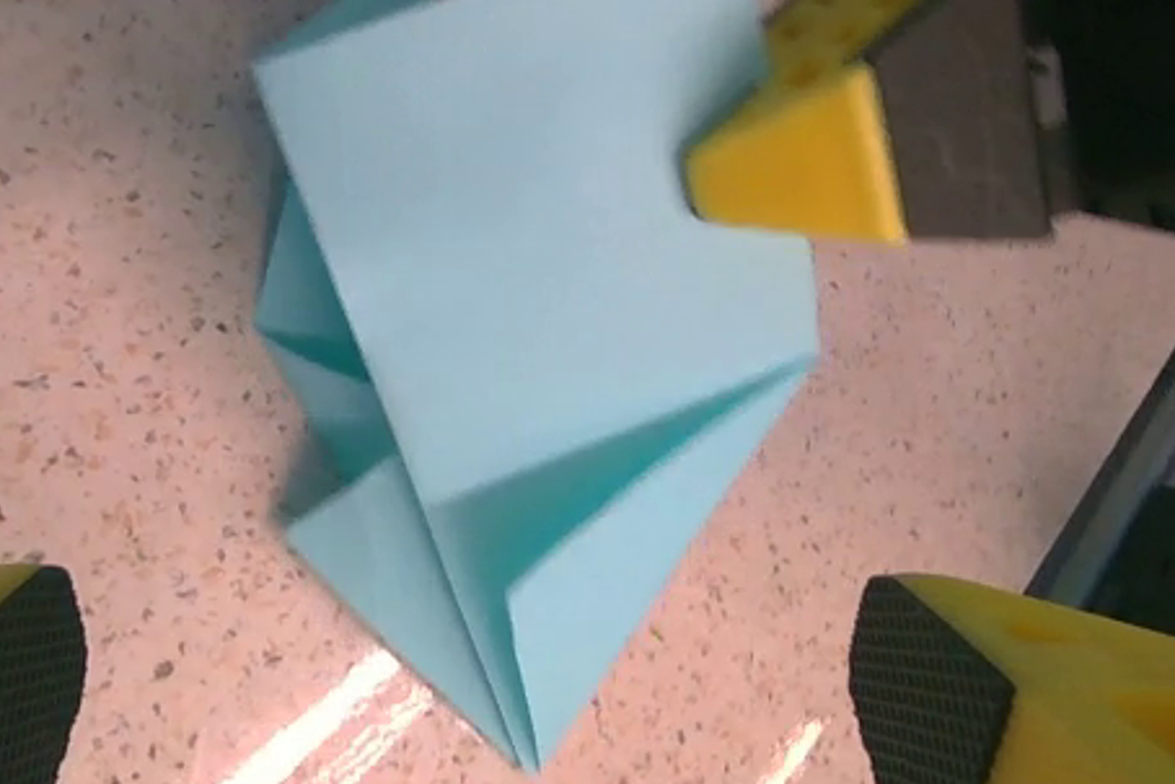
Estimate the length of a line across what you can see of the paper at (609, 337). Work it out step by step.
True size ≈ 11.8 cm
Edges: (278, 359), (812, 324)
Size in the image = √((812 − 278)² + (359 − 324)²) = 535 px
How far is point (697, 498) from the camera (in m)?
0.22
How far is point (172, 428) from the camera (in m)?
0.22
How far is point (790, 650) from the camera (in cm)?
31.4
